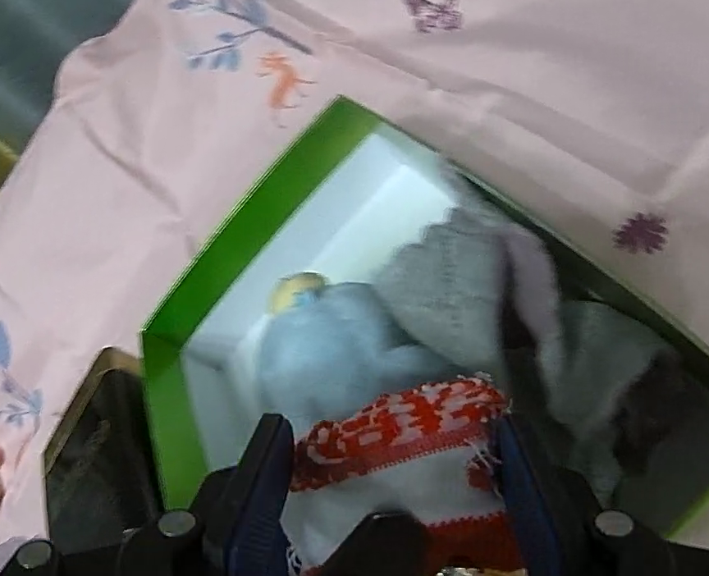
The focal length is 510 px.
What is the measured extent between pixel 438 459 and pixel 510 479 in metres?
0.018

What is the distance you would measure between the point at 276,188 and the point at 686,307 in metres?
0.230

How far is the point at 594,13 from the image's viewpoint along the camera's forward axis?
0.954ft

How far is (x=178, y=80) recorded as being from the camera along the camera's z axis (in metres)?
0.490

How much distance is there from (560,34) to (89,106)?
0.496 m

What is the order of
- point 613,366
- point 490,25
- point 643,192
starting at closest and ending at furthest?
point 613,366 → point 643,192 → point 490,25

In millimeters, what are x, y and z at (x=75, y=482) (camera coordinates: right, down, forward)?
(-165, 111, 246)

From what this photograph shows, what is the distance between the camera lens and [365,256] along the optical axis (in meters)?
0.308

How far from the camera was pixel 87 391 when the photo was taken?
0.942 feet

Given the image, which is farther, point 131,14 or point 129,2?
point 129,2

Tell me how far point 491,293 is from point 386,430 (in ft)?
0.197

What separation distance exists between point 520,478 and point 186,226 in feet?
1.547

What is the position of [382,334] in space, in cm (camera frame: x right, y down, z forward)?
(1.0, 1.6, 17.6)

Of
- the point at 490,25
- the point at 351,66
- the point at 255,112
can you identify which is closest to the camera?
the point at 490,25

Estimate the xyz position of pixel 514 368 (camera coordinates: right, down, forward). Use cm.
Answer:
(4.7, 2.4, 14.3)

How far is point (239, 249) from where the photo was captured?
0.309 metres

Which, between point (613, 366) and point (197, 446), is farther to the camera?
point (197, 446)

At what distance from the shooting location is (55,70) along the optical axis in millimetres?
789

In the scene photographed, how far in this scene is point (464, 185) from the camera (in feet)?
0.589

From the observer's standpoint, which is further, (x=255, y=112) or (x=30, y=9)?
(x=30, y=9)

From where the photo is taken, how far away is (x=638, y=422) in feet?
0.378

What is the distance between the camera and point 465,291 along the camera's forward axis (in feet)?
0.514

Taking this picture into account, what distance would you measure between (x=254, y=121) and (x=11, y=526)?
2.077 ft
